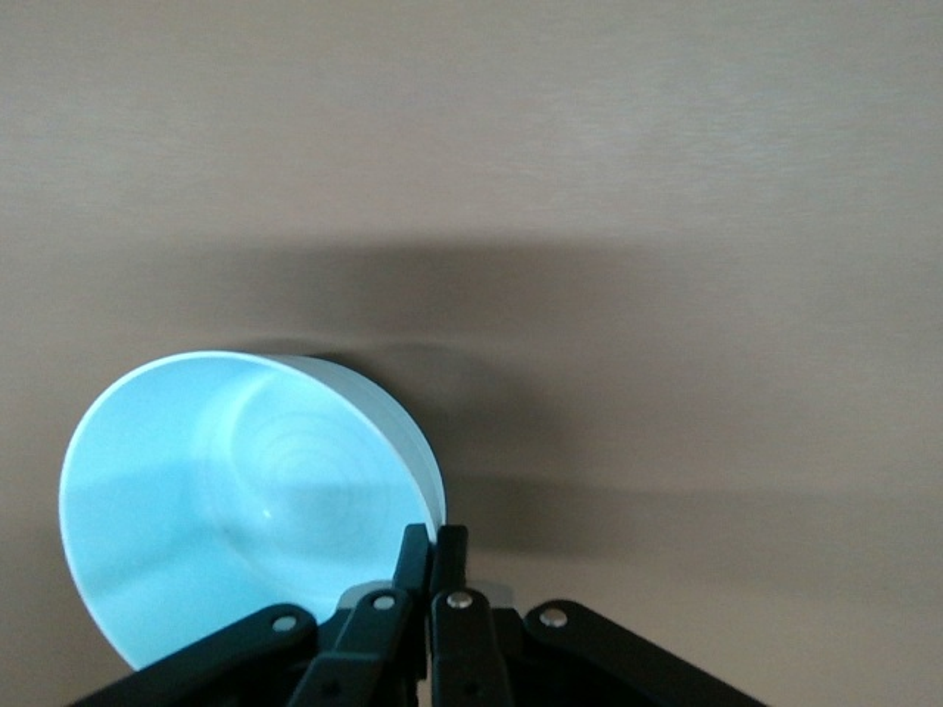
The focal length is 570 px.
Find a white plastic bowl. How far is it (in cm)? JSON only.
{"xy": [237, 485], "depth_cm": 19.6}
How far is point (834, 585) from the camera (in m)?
0.179
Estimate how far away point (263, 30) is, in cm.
16.5
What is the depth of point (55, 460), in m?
0.211
